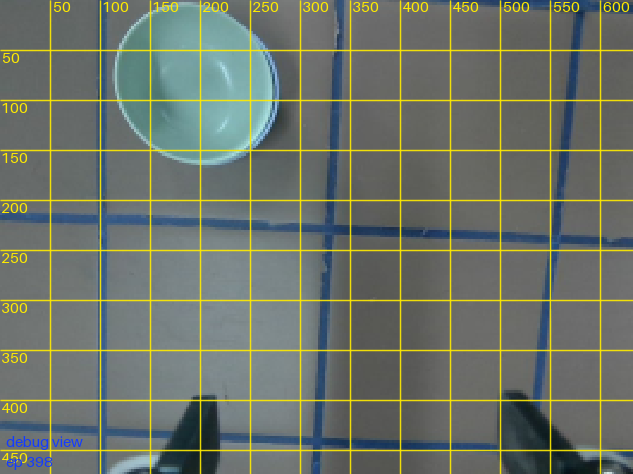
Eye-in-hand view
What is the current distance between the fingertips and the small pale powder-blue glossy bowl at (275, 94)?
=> 13.3 inches.
